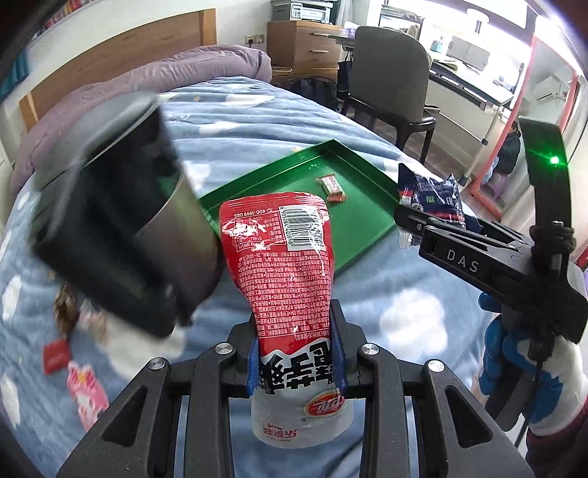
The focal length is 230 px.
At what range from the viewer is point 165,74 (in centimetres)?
68.4

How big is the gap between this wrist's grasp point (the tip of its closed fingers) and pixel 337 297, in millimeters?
153

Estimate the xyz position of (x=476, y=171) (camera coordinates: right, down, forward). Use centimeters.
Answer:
(127.1, -54.2, 113.4)

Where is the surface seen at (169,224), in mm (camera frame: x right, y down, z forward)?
(-105, -20, 168)

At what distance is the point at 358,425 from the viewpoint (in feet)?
0.594

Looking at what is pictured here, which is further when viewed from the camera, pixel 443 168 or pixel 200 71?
pixel 443 168

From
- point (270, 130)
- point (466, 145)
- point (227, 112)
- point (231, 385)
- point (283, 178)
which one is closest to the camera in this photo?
point (231, 385)

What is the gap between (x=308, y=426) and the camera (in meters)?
0.085

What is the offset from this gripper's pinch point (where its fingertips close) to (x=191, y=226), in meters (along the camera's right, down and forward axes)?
(-0.100, -0.056, 0.072)

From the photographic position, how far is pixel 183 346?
22.3 cm

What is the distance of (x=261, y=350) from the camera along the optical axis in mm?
89

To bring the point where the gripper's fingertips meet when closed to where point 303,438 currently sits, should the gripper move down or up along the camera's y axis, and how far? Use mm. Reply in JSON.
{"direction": "down", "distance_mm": 63}

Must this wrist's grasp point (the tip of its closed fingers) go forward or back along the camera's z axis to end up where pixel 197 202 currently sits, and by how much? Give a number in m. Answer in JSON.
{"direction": "forward", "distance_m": 0.087}

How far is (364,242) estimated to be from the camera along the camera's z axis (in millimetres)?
323

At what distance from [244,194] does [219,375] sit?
334 mm

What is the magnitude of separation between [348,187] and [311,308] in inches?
12.98

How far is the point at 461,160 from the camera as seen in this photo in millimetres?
1231

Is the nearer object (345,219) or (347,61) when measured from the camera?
(345,219)

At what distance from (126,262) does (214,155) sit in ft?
1.124

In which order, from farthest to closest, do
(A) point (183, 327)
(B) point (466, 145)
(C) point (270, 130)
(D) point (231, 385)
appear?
1. (B) point (466, 145)
2. (C) point (270, 130)
3. (A) point (183, 327)
4. (D) point (231, 385)

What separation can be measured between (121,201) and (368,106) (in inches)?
44.73

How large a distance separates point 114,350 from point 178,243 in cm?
19.4

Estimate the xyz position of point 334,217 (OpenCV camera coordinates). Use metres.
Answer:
(0.060, -0.048, 0.346)

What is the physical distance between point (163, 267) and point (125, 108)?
14.0 centimetres

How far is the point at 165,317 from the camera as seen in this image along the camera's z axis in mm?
154

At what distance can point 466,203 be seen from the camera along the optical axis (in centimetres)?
115.3

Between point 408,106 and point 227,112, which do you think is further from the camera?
point 408,106
